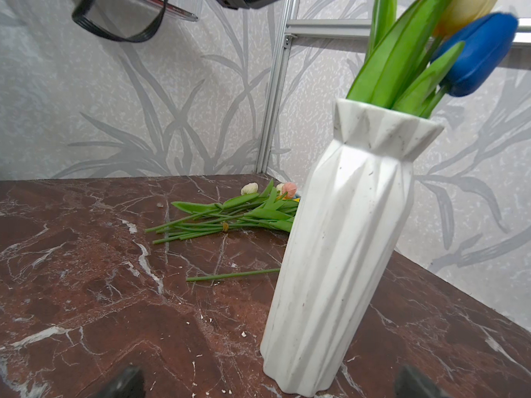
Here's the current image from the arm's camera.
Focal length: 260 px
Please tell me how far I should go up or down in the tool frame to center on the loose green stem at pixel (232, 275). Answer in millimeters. Move the gripper 139 mm down.
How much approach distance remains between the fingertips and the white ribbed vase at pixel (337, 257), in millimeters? Something like 93 mm.
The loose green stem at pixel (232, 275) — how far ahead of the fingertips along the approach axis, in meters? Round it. Close to 0.25 m.
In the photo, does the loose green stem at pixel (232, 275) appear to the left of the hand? yes
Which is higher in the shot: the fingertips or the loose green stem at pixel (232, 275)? In the shot, the loose green stem at pixel (232, 275) appears higher than the fingertips.
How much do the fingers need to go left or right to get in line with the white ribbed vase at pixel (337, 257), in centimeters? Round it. Estimate: 5 cm to the right.
